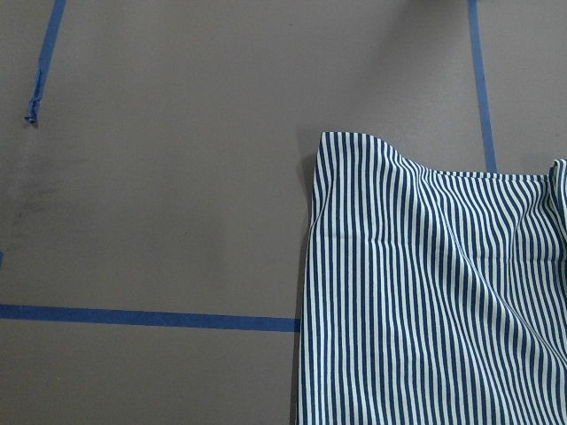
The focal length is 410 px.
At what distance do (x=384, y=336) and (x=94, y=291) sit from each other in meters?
0.219

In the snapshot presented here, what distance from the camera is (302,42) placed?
388 mm

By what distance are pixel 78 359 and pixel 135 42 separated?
267 mm

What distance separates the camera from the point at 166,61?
0.366 meters

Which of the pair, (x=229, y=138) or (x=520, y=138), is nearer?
(x=229, y=138)

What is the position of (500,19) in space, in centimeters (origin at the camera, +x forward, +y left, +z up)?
(42.2, -22.2, 20.1)

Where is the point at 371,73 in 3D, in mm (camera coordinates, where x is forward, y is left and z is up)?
(386, -82, 133)

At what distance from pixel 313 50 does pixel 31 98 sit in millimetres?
248

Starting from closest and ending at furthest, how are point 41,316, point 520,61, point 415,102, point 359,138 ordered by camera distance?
point 41,316
point 359,138
point 415,102
point 520,61

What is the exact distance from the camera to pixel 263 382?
0.298 meters

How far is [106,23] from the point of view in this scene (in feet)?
1.214

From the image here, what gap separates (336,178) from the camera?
0.344 meters

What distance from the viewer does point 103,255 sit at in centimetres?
31.1

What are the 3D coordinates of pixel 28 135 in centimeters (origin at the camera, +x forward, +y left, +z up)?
(33.2, 20.6, 6.4)

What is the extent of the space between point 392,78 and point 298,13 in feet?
0.363

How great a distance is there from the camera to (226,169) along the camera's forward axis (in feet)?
1.123

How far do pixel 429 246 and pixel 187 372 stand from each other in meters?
0.209

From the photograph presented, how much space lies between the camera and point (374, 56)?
39.2cm

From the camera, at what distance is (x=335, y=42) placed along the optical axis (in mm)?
392

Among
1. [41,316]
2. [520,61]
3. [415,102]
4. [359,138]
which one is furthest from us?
[520,61]

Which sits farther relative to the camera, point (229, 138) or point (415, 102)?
point (415, 102)

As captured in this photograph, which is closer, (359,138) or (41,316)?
(41,316)

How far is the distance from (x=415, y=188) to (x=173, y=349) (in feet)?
0.747
